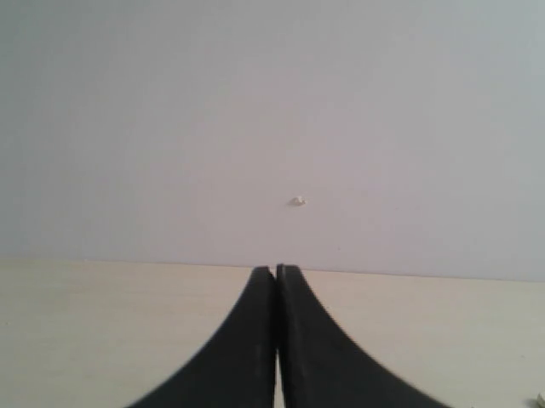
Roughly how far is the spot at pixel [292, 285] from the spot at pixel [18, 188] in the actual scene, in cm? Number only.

64.9

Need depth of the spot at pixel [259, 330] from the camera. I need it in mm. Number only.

83

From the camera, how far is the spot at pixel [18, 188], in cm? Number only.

62.8

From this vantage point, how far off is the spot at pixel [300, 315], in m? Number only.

0.088

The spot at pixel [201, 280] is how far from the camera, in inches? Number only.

25.9

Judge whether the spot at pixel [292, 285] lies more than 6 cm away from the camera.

yes

